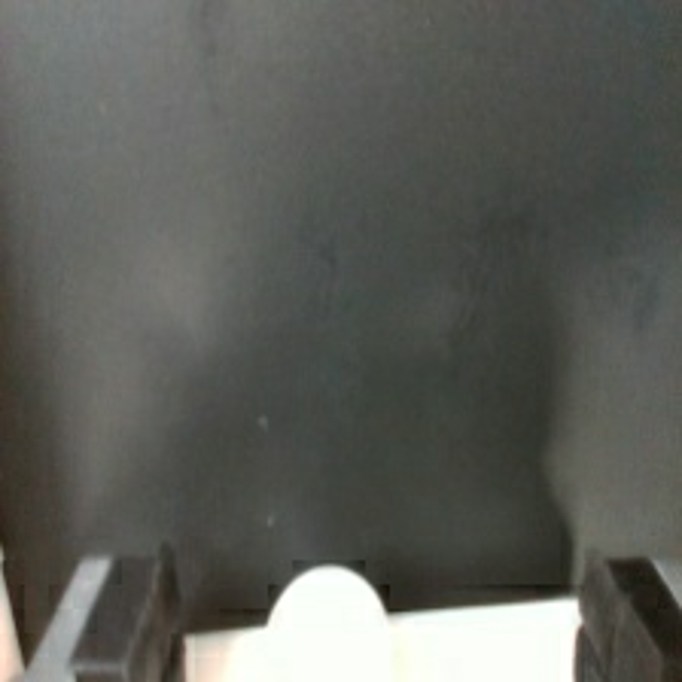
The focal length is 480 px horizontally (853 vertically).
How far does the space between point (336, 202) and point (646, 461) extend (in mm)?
73

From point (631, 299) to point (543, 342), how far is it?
18mm

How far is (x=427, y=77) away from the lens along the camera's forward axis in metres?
0.085

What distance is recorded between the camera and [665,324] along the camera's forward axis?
0.315ft

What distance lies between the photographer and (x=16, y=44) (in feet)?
0.263

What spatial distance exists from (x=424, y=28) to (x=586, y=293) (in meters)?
0.043

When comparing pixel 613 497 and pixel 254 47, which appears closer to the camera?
pixel 254 47

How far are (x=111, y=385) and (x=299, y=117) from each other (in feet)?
0.152

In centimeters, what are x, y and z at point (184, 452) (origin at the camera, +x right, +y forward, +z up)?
(-3.2, 9.6, -1.3)

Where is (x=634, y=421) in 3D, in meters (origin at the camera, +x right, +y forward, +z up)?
(0.060, 0.100, -0.010)

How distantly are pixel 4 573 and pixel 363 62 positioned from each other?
0.092 meters

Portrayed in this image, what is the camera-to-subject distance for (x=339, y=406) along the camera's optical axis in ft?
0.314

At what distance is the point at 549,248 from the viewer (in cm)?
9.2

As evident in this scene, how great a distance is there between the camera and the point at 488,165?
0.088m

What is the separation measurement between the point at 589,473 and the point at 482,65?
0.054 metres

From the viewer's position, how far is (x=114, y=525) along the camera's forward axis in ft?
0.321

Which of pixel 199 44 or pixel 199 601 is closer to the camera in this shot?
pixel 199 44

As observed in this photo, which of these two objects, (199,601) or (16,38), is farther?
(199,601)

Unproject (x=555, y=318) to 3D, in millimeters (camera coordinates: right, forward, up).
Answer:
(41, 95, 2)

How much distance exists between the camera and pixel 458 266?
0.300 ft

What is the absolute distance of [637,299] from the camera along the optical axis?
0.095 meters
